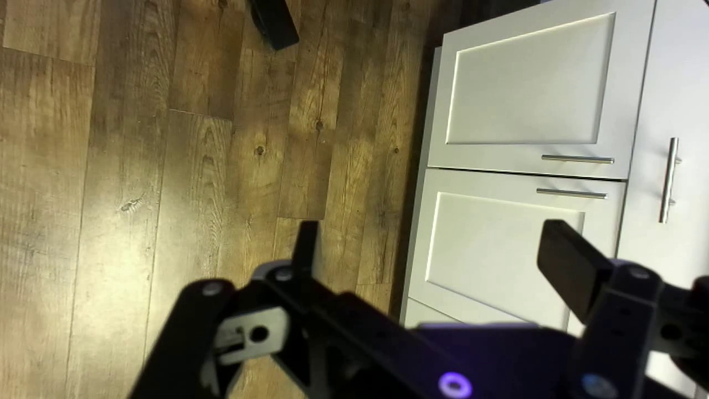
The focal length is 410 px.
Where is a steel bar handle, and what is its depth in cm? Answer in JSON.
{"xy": [673, 161], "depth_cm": 72.3}
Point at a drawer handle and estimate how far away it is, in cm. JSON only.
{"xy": [587, 194], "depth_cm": 86.4}
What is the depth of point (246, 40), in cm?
105.4
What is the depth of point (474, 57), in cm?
118.6
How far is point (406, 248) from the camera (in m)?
1.452
